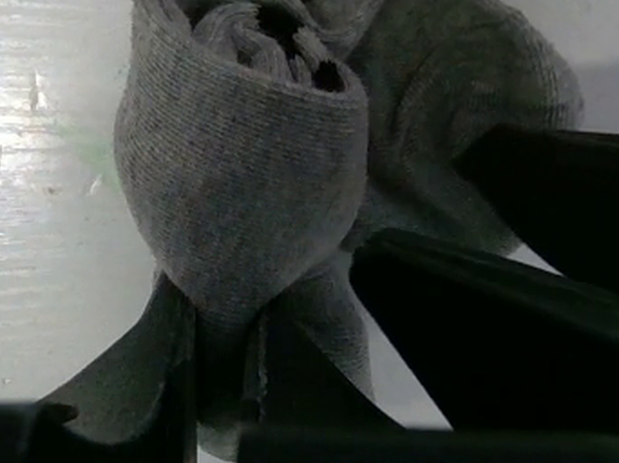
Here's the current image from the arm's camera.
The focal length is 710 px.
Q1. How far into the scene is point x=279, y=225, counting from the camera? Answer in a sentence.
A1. Along the camera's viewing axis, point x=279, y=225 is 11.7 cm out.

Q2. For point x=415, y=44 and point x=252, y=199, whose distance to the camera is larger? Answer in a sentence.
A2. Between point x=252, y=199 and point x=415, y=44, the one that lies farther from the camera is point x=415, y=44.

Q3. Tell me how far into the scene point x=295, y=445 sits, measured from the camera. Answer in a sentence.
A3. Point x=295, y=445 has a depth from the camera of 3.4 cm.

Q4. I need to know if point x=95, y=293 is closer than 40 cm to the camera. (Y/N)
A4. Y

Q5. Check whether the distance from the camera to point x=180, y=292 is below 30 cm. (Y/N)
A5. Y

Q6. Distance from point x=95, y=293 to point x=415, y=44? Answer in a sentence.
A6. The straight-line distance between point x=415, y=44 and point x=95, y=293 is 9.6 cm.

